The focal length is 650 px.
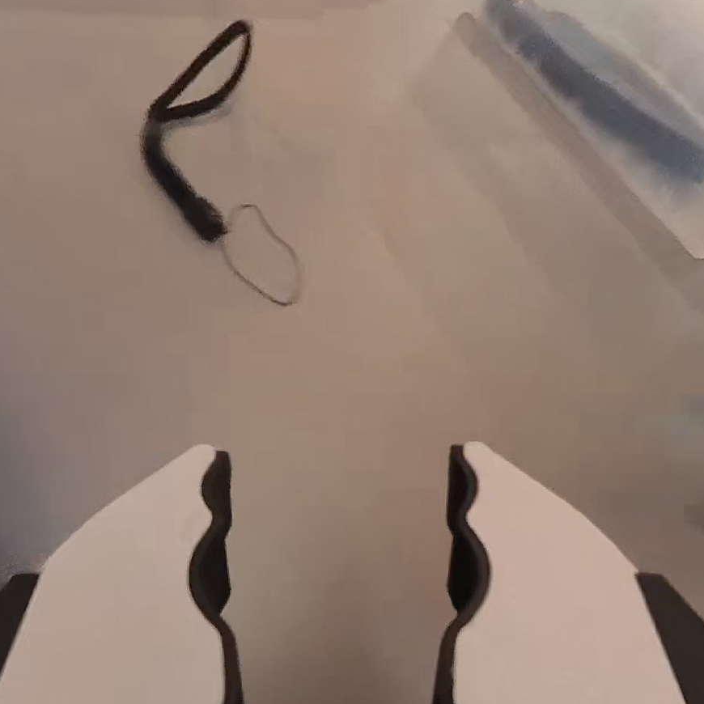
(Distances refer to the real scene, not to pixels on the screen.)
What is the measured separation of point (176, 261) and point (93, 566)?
0.658ft

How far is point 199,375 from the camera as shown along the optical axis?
239mm

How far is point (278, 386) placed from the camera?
0.806 ft

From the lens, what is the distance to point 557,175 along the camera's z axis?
0.413 meters

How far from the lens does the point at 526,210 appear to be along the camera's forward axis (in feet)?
1.238

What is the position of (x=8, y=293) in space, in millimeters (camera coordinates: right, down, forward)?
(-122, -18, 240)

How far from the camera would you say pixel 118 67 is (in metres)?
0.355

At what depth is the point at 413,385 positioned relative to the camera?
26.5 cm

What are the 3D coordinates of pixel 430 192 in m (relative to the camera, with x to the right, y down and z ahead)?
(0.040, -0.076, 0.363)

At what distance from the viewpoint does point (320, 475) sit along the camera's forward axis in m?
0.223

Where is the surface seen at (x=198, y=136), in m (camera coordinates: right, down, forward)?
(-0.072, -0.096, 0.336)

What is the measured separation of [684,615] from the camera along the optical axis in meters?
0.079

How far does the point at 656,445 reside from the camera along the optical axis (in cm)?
28.2
